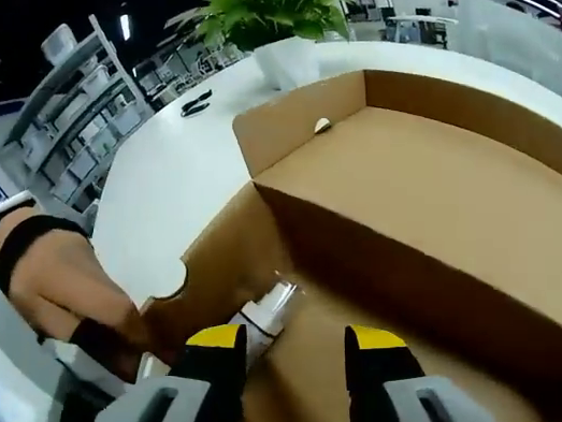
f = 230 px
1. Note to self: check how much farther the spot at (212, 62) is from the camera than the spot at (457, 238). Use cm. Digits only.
440.9
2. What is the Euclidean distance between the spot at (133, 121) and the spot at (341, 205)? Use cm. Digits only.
229.3
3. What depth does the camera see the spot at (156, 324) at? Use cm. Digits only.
10.4
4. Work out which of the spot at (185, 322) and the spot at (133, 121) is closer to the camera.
spot at (185, 322)
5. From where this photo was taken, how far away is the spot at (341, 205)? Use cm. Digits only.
9.9
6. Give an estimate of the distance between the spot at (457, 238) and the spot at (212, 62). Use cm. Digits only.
598.9
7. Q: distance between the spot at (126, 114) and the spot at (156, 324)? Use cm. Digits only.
225.0
